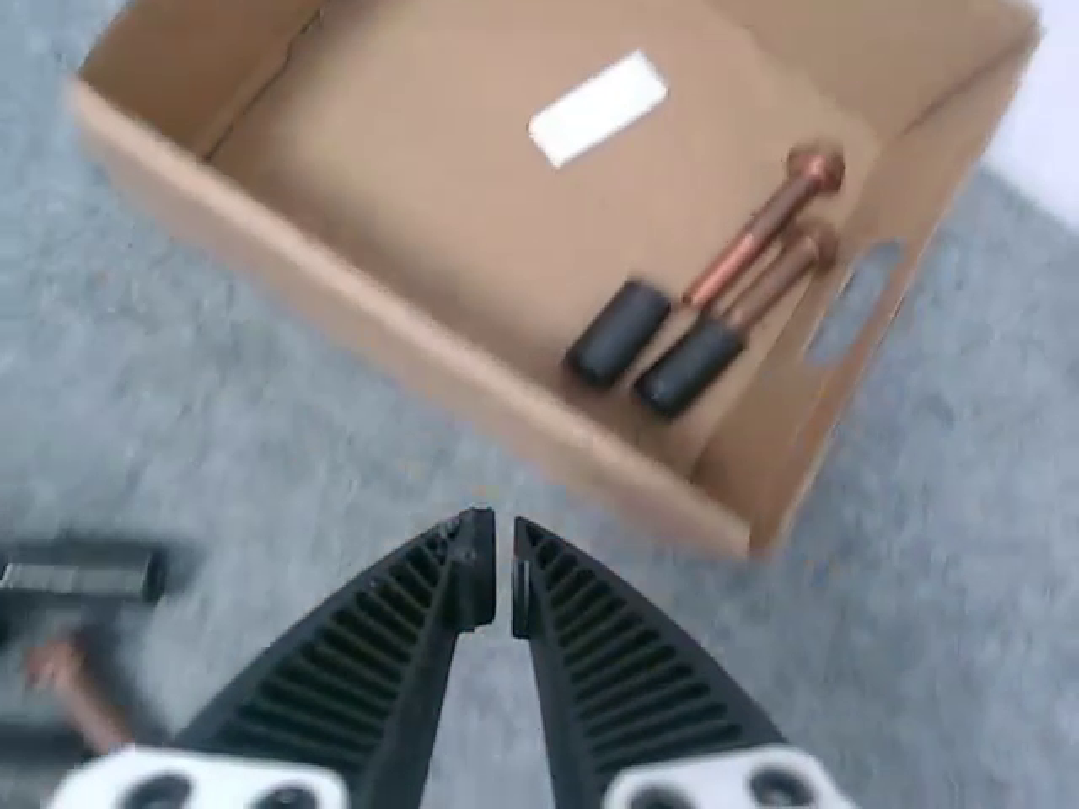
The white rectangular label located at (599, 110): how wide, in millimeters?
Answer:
about 21 mm
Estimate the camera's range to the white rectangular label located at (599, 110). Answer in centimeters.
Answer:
about 25.9 cm
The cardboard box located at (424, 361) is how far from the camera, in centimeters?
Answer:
about 18.5 cm
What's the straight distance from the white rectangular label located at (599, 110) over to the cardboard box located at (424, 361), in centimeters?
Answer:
about 12.6 cm
